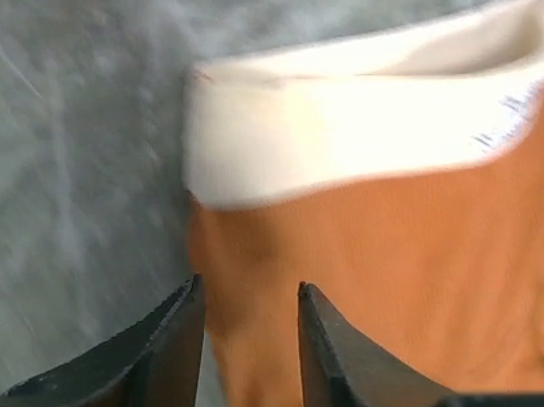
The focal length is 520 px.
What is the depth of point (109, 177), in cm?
14.6
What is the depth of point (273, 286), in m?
0.17
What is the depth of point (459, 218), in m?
0.22
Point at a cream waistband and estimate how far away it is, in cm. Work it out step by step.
Position in the image: (436, 94)
Edge pixels: (415, 25), (451, 167)
Size in the image = sqrt((451 - 415)^2 + (167 - 25)^2) = 146 px
True size ≈ 5.6 cm
Depth = focal length * true size / size in the image = 520 * 5.6 / 146 = 19.9 cm
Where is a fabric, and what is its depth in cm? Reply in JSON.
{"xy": [441, 171], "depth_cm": 20.4}
